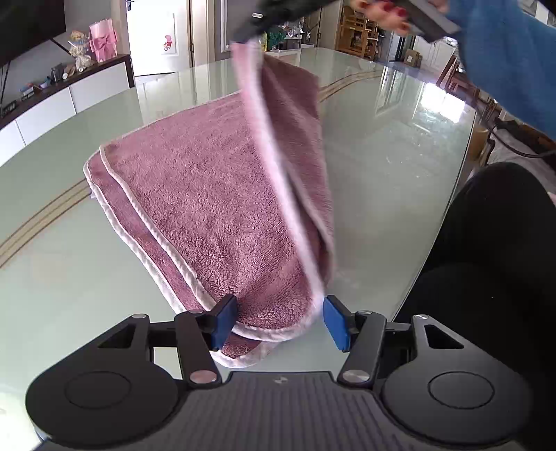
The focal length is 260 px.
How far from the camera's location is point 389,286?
20.9cm

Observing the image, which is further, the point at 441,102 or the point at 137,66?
the point at 137,66

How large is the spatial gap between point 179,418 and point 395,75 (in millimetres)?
1052

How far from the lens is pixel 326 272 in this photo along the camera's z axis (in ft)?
0.652

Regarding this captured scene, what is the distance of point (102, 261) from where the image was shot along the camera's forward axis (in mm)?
203

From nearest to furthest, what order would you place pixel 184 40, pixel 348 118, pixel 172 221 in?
pixel 172 221
pixel 348 118
pixel 184 40

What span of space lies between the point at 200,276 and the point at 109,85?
1.627 metres

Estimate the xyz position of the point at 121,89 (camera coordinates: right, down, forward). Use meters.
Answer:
(-0.990, -0.937, 1.168)

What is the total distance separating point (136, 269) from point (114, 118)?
0.387 m

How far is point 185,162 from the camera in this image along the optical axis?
11.46 inches

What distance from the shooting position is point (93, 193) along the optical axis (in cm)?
25.5

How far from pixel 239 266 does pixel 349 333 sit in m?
0.125

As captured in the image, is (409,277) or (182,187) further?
(182,187)

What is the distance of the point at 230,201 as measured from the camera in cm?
25.3

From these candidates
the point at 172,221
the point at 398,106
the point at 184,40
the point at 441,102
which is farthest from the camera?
the point at 184,40

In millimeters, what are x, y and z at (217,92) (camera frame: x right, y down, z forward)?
(-136, -309, 464)

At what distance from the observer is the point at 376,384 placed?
2.33 inches

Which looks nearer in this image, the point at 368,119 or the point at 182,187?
the point at 182,187

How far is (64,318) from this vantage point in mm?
162

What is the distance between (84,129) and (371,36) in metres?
3.692

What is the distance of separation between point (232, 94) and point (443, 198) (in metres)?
0.419

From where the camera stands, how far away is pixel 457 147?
1.342 ft

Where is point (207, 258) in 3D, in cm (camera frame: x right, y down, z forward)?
(-6.3, 1.3, 21.0)
